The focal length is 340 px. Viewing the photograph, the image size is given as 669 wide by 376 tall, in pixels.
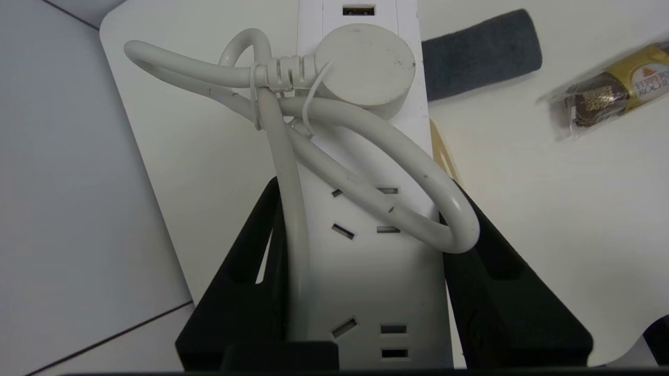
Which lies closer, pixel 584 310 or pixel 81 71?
pixel 584 310

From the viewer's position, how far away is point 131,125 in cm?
45.8

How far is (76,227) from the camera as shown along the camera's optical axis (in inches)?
12.56

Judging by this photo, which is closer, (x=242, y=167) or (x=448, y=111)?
(x=448, y=111)

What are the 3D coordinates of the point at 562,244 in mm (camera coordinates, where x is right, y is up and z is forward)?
(222, -53, 324)

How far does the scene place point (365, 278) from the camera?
0.366ft

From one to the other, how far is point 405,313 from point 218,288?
0.06 m

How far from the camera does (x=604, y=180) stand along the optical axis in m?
0.32

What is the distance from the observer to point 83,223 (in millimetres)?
328

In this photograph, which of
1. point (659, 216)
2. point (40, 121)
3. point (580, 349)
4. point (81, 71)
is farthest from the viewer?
point (81, 71)

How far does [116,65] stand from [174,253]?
10.96 inches

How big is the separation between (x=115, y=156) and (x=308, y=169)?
38.6cm

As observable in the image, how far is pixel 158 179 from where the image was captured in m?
0.44

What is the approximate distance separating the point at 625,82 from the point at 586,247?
15.1cm

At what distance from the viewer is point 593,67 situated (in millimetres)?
322

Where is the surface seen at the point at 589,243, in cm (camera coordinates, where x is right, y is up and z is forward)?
(24.4, -5.1, 31.8)

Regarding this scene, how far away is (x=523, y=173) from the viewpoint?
33.5 cm

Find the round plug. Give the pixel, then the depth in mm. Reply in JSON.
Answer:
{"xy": [364, 68], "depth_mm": 111}
